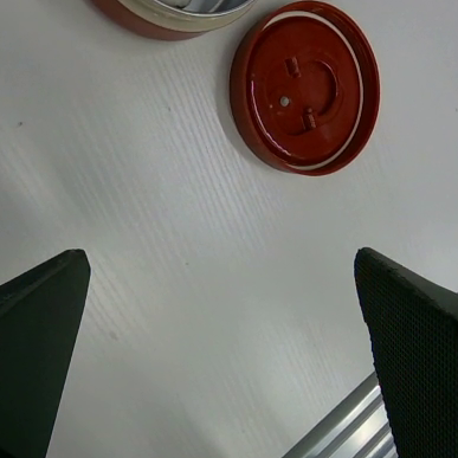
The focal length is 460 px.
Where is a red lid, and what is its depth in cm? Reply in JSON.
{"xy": [304, 82], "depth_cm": 32.4}
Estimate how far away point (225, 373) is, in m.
0.32
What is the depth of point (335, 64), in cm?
32.9
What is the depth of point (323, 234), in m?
0.35
